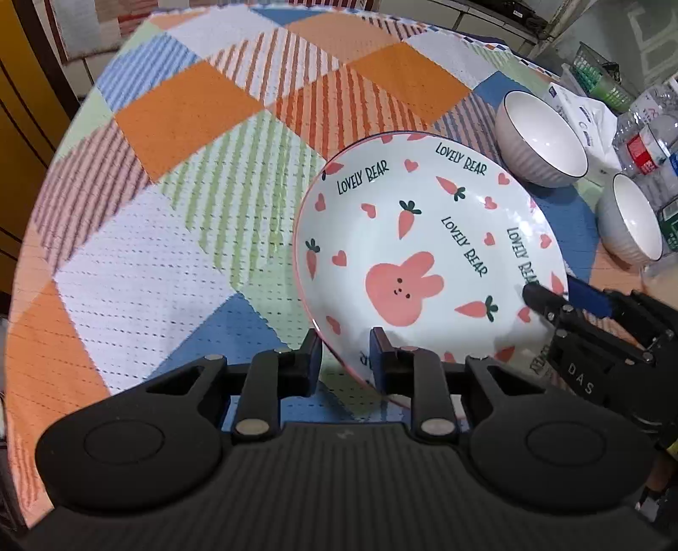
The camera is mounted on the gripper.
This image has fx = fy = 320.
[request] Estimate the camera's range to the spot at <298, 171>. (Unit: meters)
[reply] 0.247 meters.
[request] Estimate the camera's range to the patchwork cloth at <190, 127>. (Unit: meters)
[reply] 0.246 meters.
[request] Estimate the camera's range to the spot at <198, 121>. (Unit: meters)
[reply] 0.249 meters.
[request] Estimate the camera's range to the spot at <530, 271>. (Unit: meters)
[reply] 0.203 meters.
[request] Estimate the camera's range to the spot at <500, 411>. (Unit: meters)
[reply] 0.061 meters.
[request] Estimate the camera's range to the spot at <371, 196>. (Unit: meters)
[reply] 0.213 meters.
